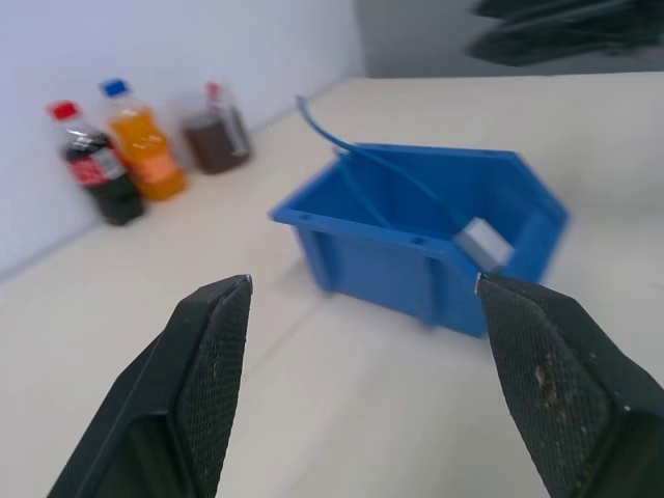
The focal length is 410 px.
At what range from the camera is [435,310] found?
0.28m

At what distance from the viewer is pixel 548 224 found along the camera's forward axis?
0.28 m

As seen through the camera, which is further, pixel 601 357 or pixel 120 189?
pixel 120 189

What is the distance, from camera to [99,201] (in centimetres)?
53.9

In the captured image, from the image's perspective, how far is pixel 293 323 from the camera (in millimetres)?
327

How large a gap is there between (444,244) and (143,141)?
46.5 centimetres

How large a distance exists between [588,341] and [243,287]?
0.07 metres

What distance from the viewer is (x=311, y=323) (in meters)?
0.32

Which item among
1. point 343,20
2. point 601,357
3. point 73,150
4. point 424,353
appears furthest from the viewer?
point 343,20

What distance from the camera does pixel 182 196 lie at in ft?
1.93

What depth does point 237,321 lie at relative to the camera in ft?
0.29

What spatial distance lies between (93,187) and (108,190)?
0.058ft

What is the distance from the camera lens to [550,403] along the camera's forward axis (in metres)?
0.07

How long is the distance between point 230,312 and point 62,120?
538 millimetres

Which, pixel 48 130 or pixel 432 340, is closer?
pixel 432 340

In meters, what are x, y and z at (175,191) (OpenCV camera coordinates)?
(-0.226, -0.087, 0.595)

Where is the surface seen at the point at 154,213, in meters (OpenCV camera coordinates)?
(-0.246, -0.053, 0.566)

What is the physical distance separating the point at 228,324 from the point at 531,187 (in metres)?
0.27

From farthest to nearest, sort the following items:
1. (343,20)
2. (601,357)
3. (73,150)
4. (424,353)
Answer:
(343,20)
(73,150)
(424,353)
(601,357)

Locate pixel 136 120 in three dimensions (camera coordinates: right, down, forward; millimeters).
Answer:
(-256, -172, 534)

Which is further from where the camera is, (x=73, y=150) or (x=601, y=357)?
(x=73, y=150)

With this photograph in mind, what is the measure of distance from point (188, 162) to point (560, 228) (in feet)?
1.81

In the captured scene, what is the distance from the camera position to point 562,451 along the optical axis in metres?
0.07
